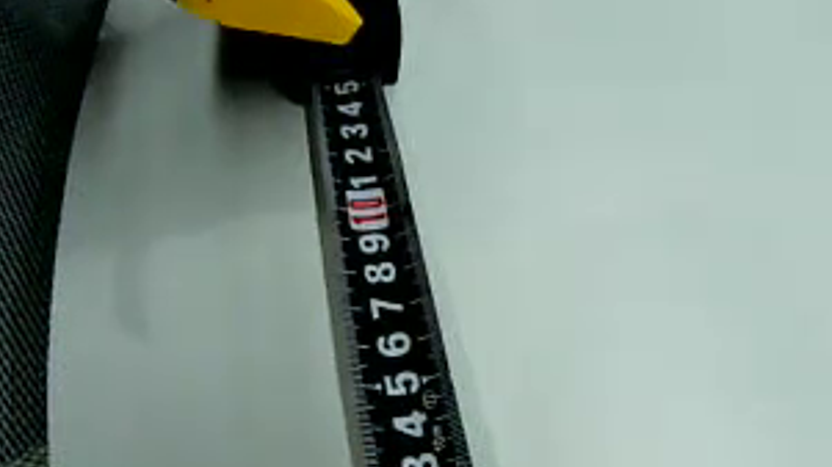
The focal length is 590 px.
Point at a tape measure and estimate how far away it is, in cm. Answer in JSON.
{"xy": [407, 437], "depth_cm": 11.7}
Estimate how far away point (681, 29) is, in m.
0.20
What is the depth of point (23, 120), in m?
0.20
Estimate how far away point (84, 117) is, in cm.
20.3
